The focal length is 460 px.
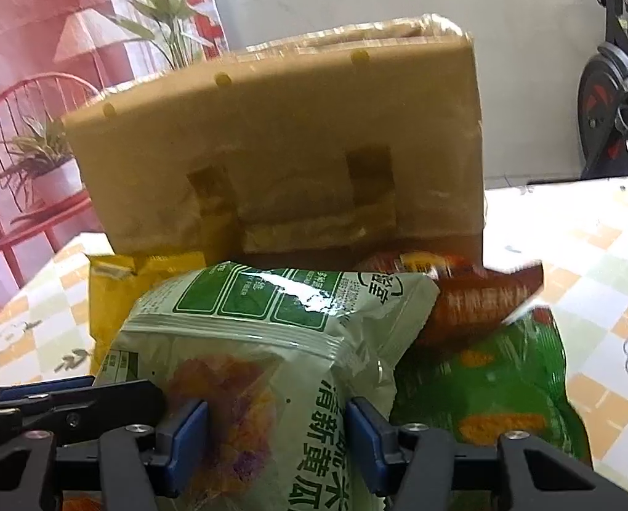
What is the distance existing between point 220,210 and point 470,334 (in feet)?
0.63

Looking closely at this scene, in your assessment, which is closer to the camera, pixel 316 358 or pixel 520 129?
pixel 316 358

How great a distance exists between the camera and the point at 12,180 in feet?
3.04

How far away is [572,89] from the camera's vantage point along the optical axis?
1.47 m

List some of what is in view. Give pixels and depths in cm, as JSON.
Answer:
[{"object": "glossy green snack packet", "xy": [277, 317], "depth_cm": 13.9}]

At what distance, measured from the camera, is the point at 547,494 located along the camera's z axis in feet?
0.20

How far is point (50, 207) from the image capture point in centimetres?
102.5

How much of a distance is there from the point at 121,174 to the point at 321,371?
26.2 cm

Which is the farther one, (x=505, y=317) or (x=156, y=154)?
(x=156, y=154)

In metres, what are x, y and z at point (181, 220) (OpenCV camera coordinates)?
(-0.099, -0.027, 0.336)

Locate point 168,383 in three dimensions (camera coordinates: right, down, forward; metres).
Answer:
(-0.046, 0.040, 0.136)

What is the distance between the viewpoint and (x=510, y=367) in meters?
0.21

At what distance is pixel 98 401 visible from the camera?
123 millimetres

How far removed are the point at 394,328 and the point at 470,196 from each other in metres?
0.17

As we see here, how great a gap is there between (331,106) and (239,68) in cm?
6.2

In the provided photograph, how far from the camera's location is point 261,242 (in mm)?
329

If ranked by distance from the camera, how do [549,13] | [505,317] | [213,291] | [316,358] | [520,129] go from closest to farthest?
[316,358] → [213,291] → [505,317] → [549,13] → [520,129]

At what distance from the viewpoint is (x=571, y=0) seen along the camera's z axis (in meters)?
1.30
